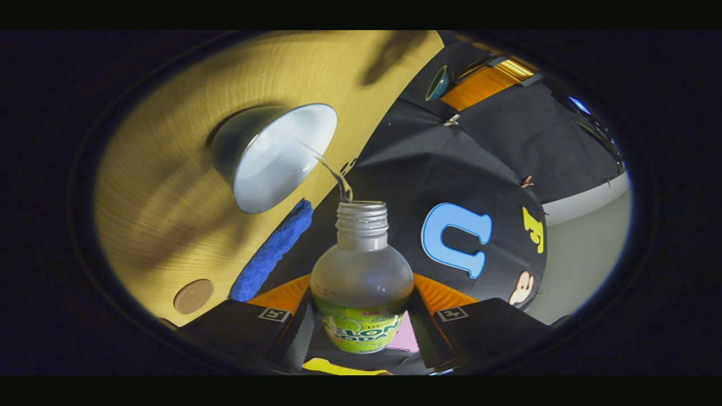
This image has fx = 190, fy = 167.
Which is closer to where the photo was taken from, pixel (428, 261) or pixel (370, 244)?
pixel (370, 244)
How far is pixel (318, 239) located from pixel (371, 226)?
465 millimetres
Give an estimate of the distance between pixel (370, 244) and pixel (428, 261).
497 millimetres
